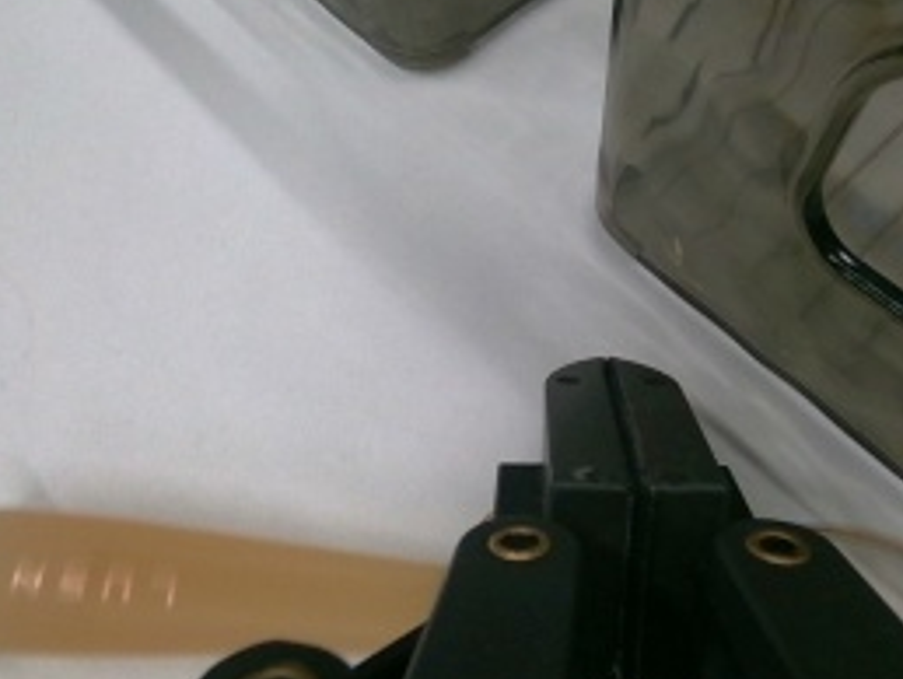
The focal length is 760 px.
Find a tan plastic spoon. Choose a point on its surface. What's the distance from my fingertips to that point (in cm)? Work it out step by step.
Where the fingertips would meet: at (587, 423), depth ≈ 11.2 cm
Tan plastic spoon: at (141, 582), depth ≈ 10.4 cm
Ahead = object depth - fingertip depth = 10.4 - 11.2 = -0.8 cm
Right of the fingertips ≈ -6.2 cm
Down from the fingertips ≈ 2.1 cm
Straight-line distance = √(ahead² + right² + down²) = √((-0.8)² + (-6.2)² + 2.1²) = 6.6 cm
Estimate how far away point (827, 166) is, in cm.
8.2
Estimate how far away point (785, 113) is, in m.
0.081
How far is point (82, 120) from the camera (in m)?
0.138
